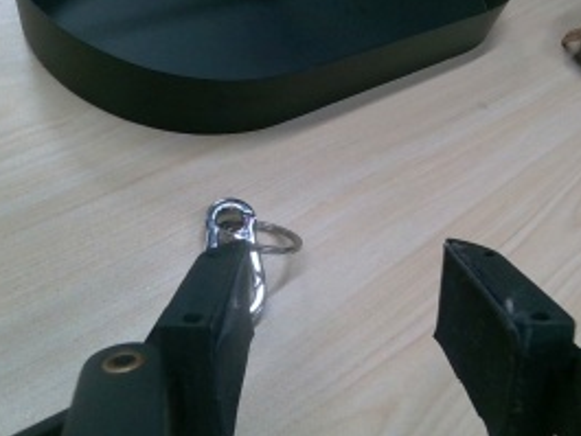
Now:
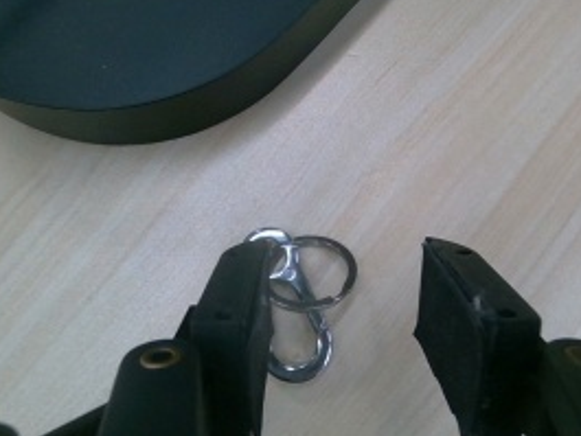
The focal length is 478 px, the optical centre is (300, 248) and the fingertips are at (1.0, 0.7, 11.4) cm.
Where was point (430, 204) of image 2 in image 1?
[367, 232]
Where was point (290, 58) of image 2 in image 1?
[283, 112]
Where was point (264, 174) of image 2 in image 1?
[241, 175]
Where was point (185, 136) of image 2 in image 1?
[187, 134]
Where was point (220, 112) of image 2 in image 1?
[219, 125]
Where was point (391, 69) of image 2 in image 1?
[353, 143]
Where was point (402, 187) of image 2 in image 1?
[347, 214]
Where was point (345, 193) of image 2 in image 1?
[301, 206]
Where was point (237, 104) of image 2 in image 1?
[234, 125]
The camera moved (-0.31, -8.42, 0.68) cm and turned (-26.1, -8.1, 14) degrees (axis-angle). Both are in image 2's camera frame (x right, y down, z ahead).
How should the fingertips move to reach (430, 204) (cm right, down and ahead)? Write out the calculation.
In image 1: (367, 232)
Lens distortion: small
Corrected for the turn = (367, 232) rotated by (26.1, 8.1, -14) degrees = (416, -38)
Disparity in y = -38 - 204 = -242 px
Pixels from centre = -38 - 248 = -286 px
Depth = (focal length * move down - pixels from centre * move ahead) / disparity = (478 * (-8.42) - (-286) * 0.68) / (-242) = (-4024.76 - (-194.48)) / (-242) = -3830.28 / (-242) = 15.8 cm
Right of the camera = (x - centre x) * depth / focal length = (430 - 300) * 15.8 / 478 = 4.3 cm
Down from the camera = (y - centre y) * depth / focal length = (204 - 248) * 15.8 / 478 = -1.5 cm
Offset = (right, down, depth) - fingertips = (4.3, -1.5, 15.8) - (1.0, 0.7, 11.4) = (3.3, -2.2, 4.4) cm
Between the fingers? no
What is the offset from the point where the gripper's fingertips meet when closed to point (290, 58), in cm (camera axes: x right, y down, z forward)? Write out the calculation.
In image 1: (283, 112)
Lens distortion: small
Corrected for the turn = (283, 112) rotated by (26.1, 8.1, -14) degrees = (282, -177)
Disparity in y = -177 - 58 = -235 px
Pixels from centre = -177 - 248 = -425 px
Depth = (focal length * move down - pixels from centre * move ahead) / disparity = (478 * (-8.42) - (-425) * 0.68) / (-235) = (-4024.76 - (-289)) / (-235) = -3735.76 / (-235) = 15.9 cm
Right of the camera = (x - centre x) * depth / focal length = (290 - 300) * 15.9 / 478 = -0.3 cm
Down from the camera = (y - centre y) * depth / focal length = (58 - 248) * 15.9 / 478 = -6.3 cm
Offset = (right, down, depth) - fingertips = (-0.3, -6.3, 15.9) - (1.0, 0.7, 11.4) = (-1.3, -7.0, 4.5) cm
Between the fingers? no
